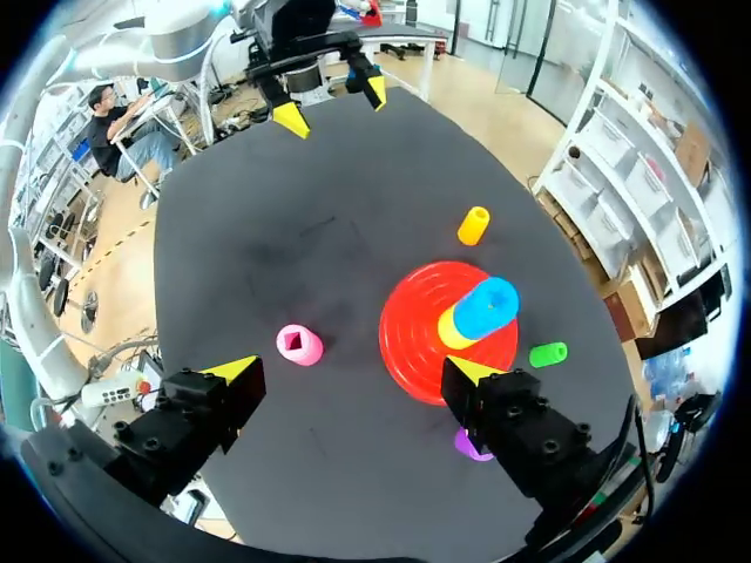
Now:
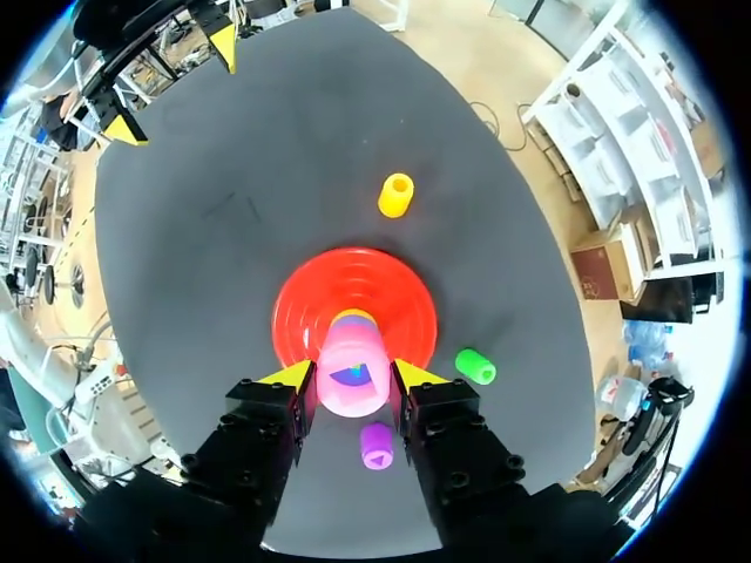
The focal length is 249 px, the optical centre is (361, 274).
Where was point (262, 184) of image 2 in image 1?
[361, 214]
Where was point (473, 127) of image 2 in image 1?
[514, 183]
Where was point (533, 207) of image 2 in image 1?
[563, 238]
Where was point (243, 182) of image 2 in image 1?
[343, 210]
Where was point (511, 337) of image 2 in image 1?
[566, 338]
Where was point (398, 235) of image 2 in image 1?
[477, 257]
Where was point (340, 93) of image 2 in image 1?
[416, 154]
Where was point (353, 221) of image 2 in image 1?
[442, 247]
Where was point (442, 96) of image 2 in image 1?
[489, 161]
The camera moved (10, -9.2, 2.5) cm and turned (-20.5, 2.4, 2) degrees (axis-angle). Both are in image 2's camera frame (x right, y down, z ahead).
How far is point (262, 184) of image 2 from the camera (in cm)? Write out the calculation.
Same point in image 1: (361, 214)
Lens distortion: too large to triangulate
Depth ≈ 26.6 cm
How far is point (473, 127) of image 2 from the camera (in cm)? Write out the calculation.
Same point in image 1: (514, 183)
Lens distortion: too large to triangulate
Depth ≈ 26.6 cm
